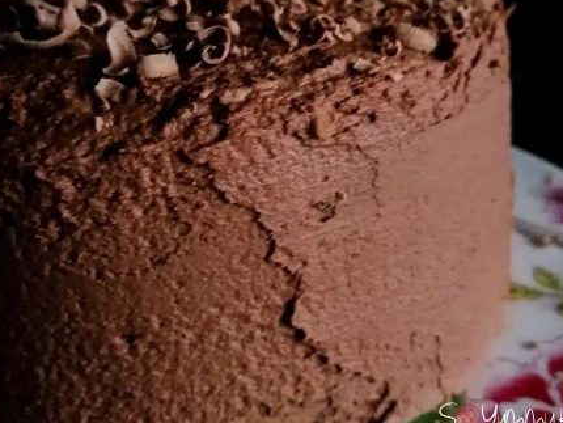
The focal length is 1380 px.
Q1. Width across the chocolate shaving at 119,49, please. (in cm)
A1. Roughly 0.8 cm

